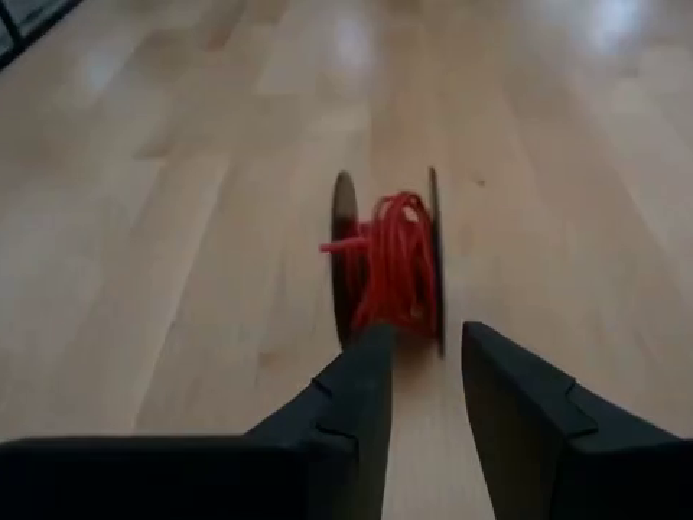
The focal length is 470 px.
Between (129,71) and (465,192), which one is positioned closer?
(465,192)

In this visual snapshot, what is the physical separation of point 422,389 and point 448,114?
183mm

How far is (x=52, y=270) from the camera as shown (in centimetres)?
23.7

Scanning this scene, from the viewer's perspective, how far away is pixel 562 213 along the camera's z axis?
212mm

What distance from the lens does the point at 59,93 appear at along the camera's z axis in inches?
14.94

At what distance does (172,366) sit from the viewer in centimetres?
18.7

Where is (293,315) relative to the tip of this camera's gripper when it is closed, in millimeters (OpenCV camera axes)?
(-40, 4, 87)

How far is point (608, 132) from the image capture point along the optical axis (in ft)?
0.816

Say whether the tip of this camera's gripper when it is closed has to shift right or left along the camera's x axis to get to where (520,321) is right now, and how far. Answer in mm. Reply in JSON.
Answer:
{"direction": "right", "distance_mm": 48}

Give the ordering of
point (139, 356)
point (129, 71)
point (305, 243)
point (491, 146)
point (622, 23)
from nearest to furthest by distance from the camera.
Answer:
point (139, 356) → point (305, 243) → point (491, 146) → point (622, 23) → point (129, 71)

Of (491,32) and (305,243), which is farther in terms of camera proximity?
(491,32)

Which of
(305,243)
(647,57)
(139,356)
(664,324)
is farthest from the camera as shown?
(647,57)

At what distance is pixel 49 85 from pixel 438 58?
310 mm

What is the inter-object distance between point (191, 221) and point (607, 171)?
21.4 centimetres

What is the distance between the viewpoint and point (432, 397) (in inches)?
6.33

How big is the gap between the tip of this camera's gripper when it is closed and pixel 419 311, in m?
0.067

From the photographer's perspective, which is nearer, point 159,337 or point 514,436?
point 514,436

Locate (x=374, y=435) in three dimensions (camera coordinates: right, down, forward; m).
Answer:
(0.005, 0.028, 0.074)

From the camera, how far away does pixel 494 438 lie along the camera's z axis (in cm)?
8.0

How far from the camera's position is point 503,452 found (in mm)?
76

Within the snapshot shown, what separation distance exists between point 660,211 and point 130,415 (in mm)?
238

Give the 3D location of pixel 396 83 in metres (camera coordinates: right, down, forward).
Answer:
(0.035, -0.121, 0.317)

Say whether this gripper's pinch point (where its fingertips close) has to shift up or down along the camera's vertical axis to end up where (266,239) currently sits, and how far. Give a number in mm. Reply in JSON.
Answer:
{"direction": "up", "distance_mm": 29}

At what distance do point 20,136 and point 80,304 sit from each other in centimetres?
19.3

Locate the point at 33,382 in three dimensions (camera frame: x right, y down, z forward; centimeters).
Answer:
(-12.3, 4.8, 19.3)

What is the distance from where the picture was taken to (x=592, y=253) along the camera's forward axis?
193 mm

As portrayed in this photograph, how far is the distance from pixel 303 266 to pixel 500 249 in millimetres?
88
